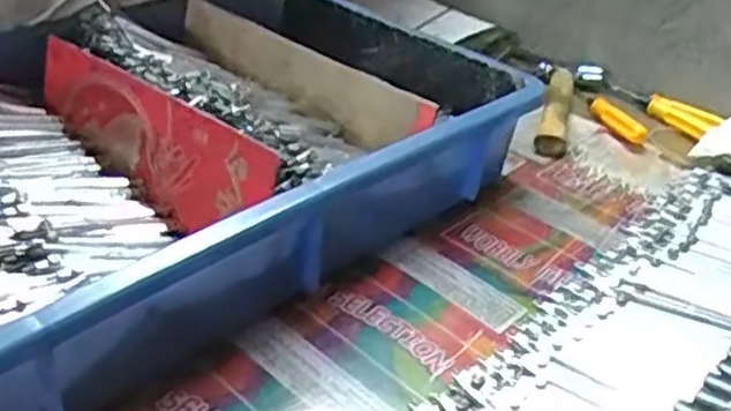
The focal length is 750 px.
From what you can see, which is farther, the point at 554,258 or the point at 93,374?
the point at 554,258

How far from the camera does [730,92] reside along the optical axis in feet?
2.016

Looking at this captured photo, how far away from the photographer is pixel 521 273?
18.08 inches

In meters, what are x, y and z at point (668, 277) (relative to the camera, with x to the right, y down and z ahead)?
(0.177, 0.042, 0.437)

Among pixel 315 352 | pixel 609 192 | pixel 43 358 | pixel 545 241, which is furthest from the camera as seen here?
pixel 609 192

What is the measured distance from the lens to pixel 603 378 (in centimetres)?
36.3

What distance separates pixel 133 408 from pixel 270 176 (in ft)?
0.444

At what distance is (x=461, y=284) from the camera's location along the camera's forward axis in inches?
17.50

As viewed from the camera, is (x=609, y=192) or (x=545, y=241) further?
(x=609, y=192)

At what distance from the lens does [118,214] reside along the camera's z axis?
42.9 centimetres

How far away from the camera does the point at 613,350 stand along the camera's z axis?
1.241 feet

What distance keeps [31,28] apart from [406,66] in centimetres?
27.0

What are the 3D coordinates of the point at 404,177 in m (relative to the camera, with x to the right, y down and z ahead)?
(0.022, -0.016, 0.426)

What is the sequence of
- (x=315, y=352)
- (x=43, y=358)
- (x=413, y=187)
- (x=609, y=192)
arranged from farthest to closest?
(x=609, y=192)
(x=413, y=187)
(x=315, y=352)
(x=43, y=358)

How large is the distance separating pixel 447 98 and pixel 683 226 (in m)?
0.187

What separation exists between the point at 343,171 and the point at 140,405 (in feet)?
0.502

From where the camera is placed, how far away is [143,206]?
17.42 inches

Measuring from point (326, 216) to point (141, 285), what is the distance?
0.112 m

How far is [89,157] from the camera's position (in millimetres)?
476

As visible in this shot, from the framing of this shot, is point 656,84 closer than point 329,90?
No

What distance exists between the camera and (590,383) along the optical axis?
1.182 feet

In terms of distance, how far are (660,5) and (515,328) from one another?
36.2cm

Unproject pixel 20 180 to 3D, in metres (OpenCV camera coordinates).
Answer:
(-0.196, -0.014, 0.423)
